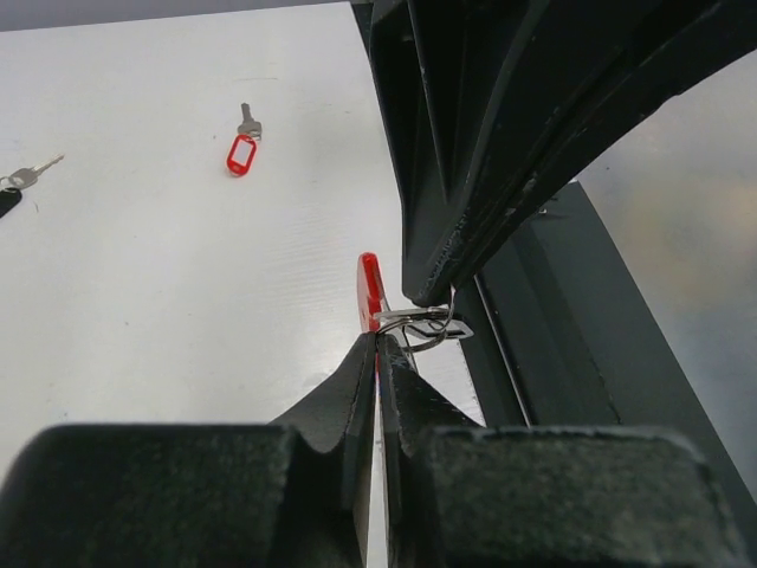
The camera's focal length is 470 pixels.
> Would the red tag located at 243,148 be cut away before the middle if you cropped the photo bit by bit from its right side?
No.
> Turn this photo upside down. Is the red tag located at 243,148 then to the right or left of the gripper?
Right.
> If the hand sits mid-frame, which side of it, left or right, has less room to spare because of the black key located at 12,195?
Left.
